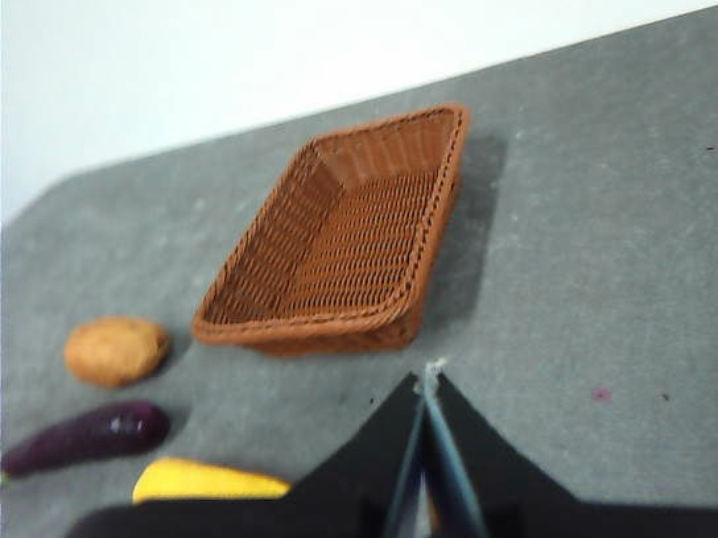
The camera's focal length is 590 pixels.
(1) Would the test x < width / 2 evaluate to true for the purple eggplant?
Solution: yes
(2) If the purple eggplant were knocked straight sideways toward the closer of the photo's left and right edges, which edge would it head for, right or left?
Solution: left
